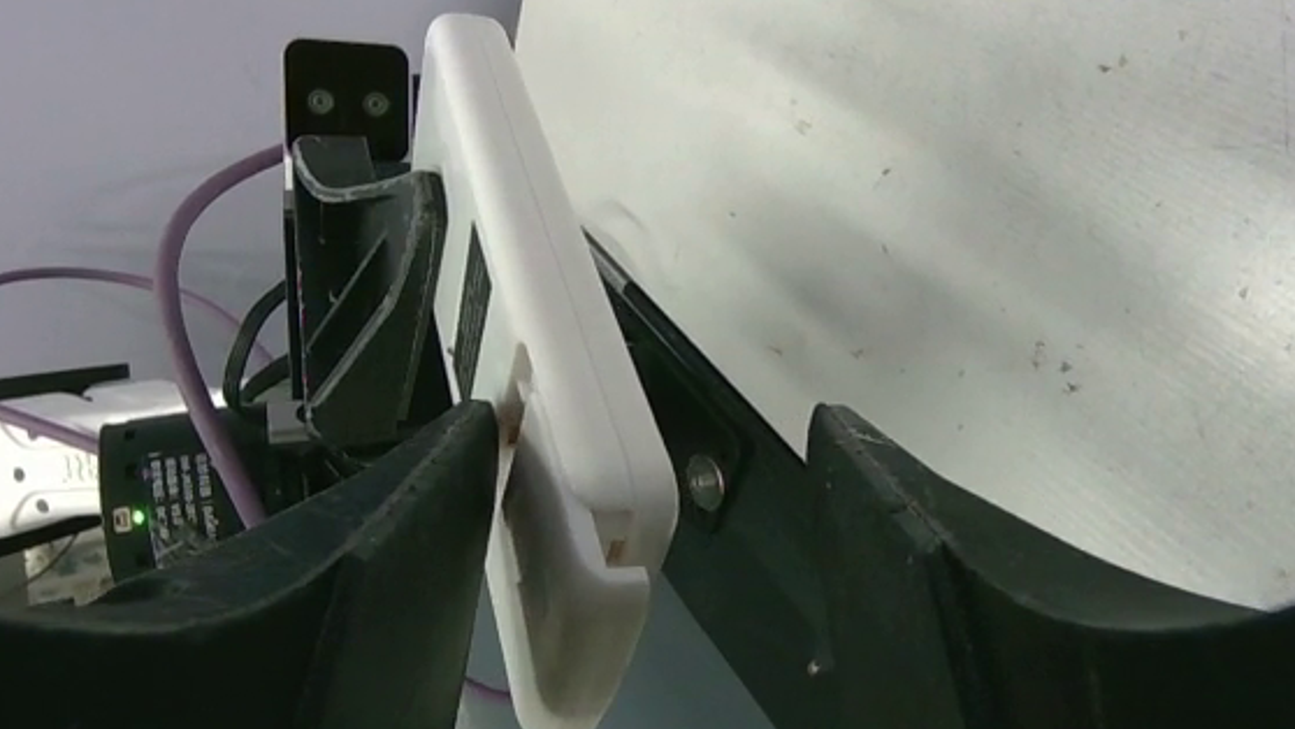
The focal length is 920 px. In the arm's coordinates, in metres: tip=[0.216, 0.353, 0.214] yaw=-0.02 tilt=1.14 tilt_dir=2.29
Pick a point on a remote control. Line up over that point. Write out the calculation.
Remote control: at (539, 356)
Going straight down, the gripper lands at: (1244, 319)
Error right in the picture ≈ -0.008 m
Error up in the picture ≈ 0.011 m (measured parallel to the ground, though from here the point appears below the landing spot)
Picture right, in the arm's axes = (cos(yaw), sin(yaw)) = (cos(-0.02), sin(-0.02)) = (1.000, -0.020)
Picture up, in the arm's axes = (-sin(yaw), cos(yaw)) = (0.020, 1.000)
Move = error right × picture right + error up × picture up = -0.008 × (1.000, -0.020) + 0.011 × (0.020, 1.000) = (-0.008, 0.011) m
New position = tip + move = (0.216, 0.353) + (-0.008, 0.011) = (0.208, 0.364) m
Length of the move = √((-0.008)² + 0.011²) = 0.014 m
Lined up already (within 0.02 m)? 0.014 < 0.02, so yes
